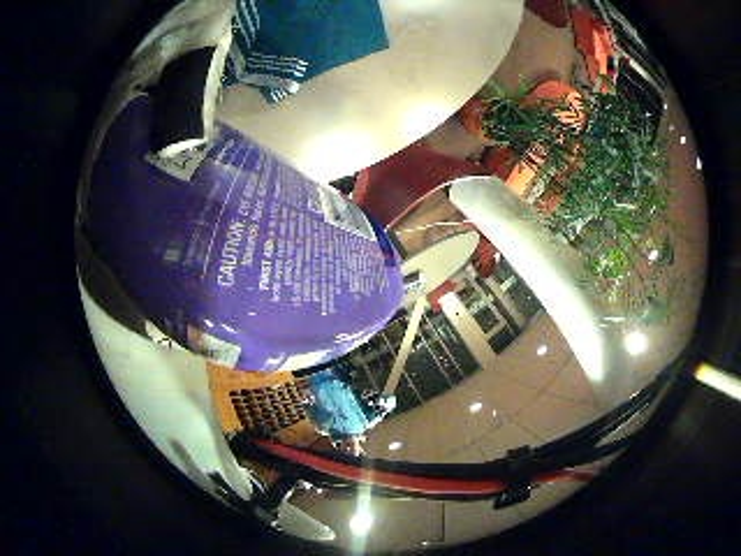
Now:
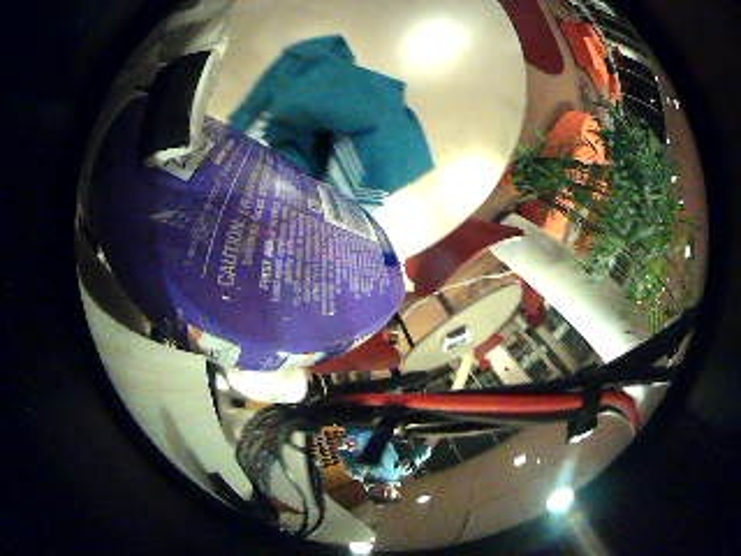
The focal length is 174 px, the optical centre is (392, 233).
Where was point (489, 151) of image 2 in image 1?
[468, 56]
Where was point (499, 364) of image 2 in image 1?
[450, 309]
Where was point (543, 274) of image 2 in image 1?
[503, 231]
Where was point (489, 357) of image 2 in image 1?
[441, 302]
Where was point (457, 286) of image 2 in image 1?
[411, 231]
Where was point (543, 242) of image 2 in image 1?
[506, 197]
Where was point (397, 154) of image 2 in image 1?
[333, 20]
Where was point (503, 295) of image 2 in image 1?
[458, 244]
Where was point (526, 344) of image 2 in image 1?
[475, 292]
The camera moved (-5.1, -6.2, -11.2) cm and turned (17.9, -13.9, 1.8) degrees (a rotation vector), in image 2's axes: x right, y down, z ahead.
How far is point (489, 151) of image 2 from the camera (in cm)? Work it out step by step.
Match in image 1: (468, 56)
Lens distortion: too large to triangulate
Depth ≈ 38.0 cm
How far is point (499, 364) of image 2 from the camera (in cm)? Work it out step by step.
Match in image 1: (450, 309)
Lens distortion: too large to triangulate
Depth ≈ 253.2 cm
